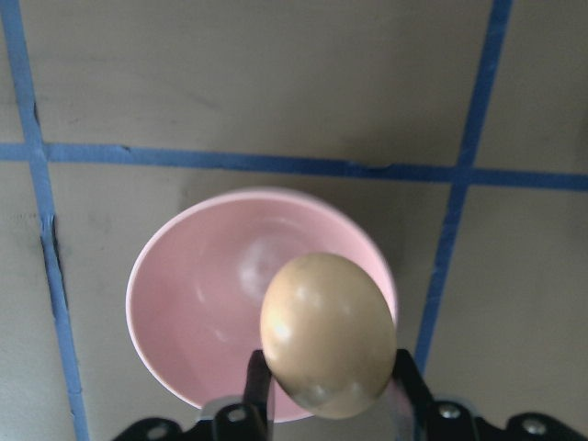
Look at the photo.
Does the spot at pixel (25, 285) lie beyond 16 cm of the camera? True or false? True.
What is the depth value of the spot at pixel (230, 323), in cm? ~25.7 cm.
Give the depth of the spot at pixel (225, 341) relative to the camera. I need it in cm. ~25.4 cm.
